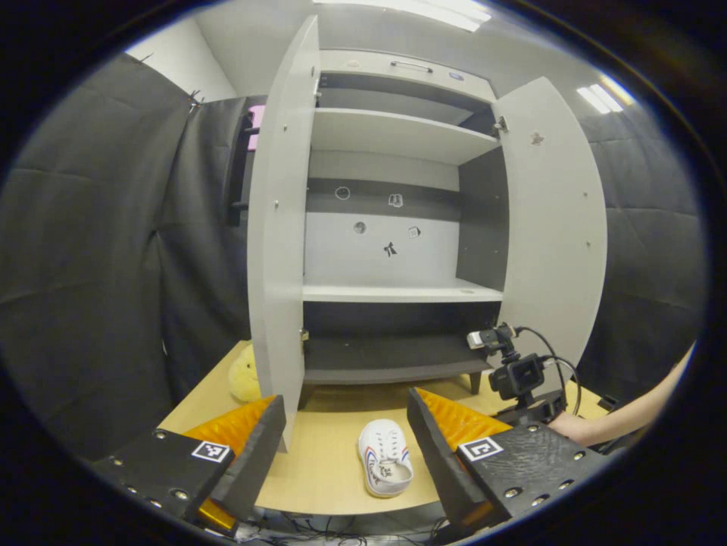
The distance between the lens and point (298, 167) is 32.1 centimetres.
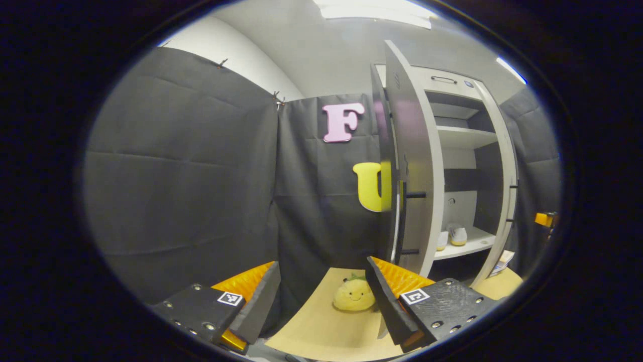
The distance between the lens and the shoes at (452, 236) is 43.9 centimetres.
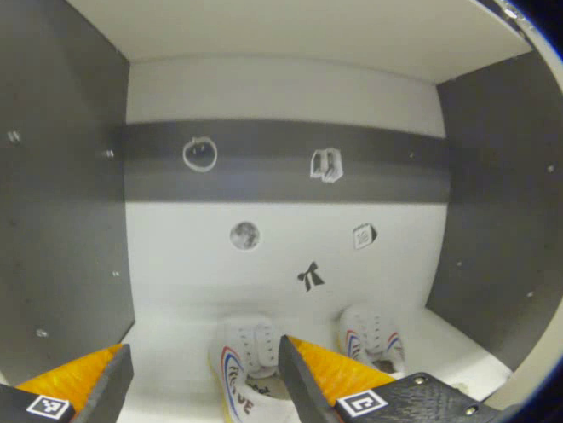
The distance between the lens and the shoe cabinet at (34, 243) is 14.1 centimetres.
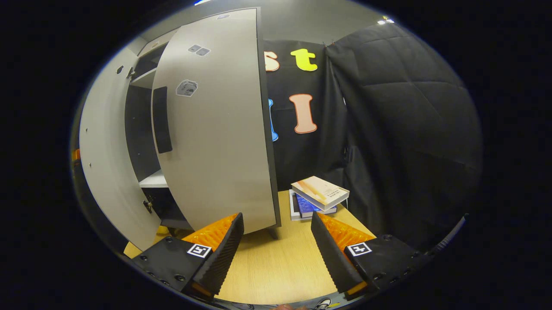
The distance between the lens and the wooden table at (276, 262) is 35.1 centimetres.
